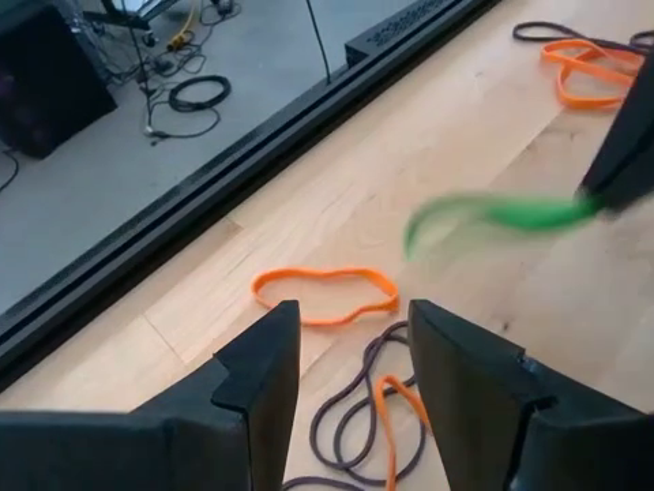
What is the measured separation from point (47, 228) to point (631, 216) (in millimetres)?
1898

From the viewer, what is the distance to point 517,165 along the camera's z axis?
0.259 metres

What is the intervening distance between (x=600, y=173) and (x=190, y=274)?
0.669 ft

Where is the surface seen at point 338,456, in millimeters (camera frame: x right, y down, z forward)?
(5, 85, 177)

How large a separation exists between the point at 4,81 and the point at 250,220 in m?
2.087

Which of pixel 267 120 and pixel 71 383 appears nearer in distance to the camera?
pixel 71 383

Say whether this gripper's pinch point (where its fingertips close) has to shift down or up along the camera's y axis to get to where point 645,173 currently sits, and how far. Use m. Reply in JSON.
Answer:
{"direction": "up", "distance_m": 0.039}

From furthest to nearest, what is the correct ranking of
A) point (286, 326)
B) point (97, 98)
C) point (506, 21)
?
point (97, 98)
point (506, 21)
point (286, 326)

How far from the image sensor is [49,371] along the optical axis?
8.97 inches

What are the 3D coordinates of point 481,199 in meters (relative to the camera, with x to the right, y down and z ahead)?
(0.086, -0.025, 0.248)

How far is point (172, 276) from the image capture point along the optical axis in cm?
25.4

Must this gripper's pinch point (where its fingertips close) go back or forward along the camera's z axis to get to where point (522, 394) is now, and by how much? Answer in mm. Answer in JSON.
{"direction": "back", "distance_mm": 47}

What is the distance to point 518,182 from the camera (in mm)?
251

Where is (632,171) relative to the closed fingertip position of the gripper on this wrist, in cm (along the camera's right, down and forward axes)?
(7.6, -4.0, 1.2)

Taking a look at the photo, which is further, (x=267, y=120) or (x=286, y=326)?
(x=267, y=120)

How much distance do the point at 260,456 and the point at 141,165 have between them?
6.323 ft

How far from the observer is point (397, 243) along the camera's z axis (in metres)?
0.240

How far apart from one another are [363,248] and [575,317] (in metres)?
0.105

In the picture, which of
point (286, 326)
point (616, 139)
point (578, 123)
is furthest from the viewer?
point (578, 123)

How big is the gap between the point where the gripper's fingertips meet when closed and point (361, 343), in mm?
101

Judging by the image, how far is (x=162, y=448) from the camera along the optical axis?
34 millimetres

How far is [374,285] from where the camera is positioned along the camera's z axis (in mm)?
226

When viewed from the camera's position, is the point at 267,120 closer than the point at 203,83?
Yes

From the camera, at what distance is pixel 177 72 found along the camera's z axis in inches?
88.24

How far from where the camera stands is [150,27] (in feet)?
8.481

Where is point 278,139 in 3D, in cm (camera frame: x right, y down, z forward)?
(-3.1, -6.8, 28.4)

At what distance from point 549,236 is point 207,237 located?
190 mm
